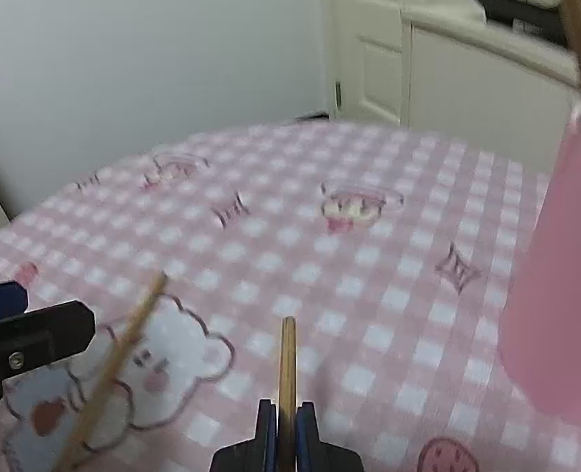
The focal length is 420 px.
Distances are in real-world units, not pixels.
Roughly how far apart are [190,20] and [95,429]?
57.95 inches

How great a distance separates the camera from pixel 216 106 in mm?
1562

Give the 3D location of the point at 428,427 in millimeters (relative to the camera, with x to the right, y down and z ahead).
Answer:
(55, 73, 145)

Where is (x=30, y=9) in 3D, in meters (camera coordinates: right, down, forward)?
(-0.827, -0.795, 1.039)

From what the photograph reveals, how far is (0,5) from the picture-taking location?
0.97 m

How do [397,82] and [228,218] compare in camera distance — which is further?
[397,82]

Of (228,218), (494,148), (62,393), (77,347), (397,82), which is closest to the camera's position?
(77,347)

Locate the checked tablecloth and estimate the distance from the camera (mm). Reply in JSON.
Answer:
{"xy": [352, 249], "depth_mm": 229}

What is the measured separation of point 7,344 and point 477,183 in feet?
0.92

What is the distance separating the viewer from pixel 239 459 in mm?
86

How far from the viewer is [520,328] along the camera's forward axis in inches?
5.93

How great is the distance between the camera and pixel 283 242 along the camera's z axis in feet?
0.78

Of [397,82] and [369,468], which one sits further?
[397,82]

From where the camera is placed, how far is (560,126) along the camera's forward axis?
1.150ft

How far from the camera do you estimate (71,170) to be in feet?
4.66

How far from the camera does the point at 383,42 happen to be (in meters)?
1.27

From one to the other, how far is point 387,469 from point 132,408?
0.11 metres

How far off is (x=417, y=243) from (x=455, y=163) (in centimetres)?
9.9
